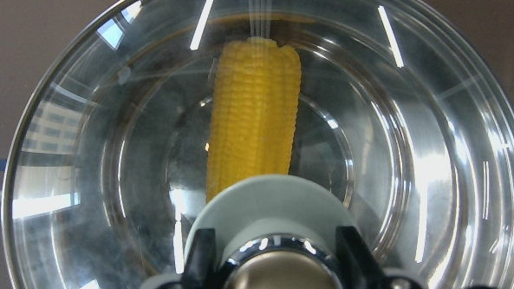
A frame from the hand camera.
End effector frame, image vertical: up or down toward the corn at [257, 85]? Up.
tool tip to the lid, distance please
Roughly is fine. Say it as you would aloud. One hundred twenty-eight millimetres.
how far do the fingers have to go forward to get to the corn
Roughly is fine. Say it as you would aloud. Sixty-six millimetres.
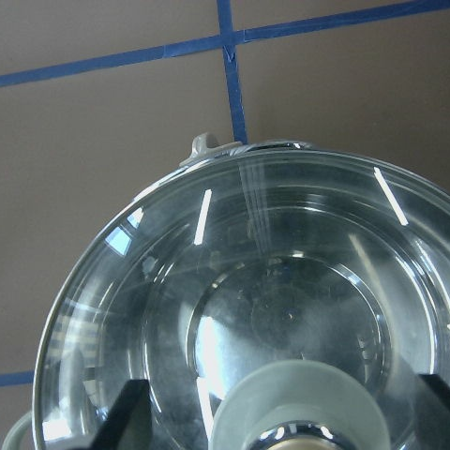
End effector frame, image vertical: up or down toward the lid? Up.
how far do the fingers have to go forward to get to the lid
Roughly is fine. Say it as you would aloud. One hundred twenty-seven millimetres.
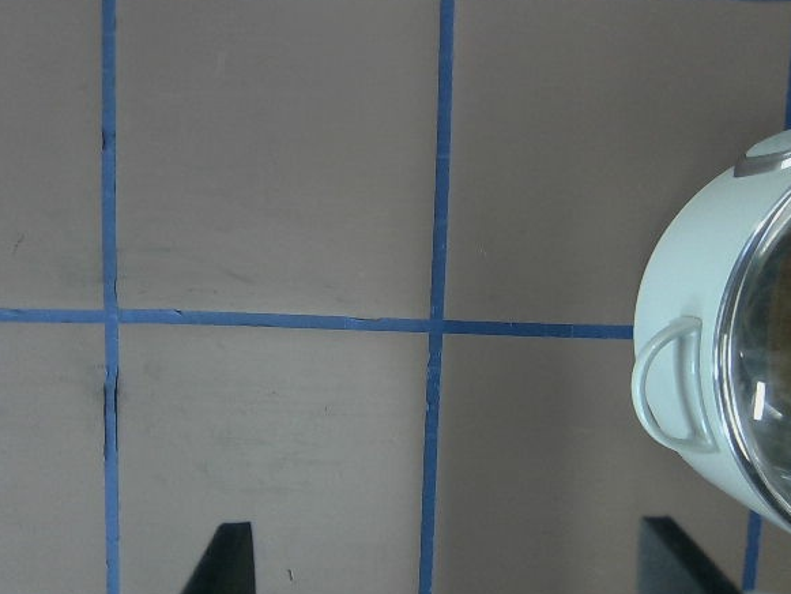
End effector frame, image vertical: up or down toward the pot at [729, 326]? Up.
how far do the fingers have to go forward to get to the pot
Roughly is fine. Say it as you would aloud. One hundred fifty-eight millimetres.
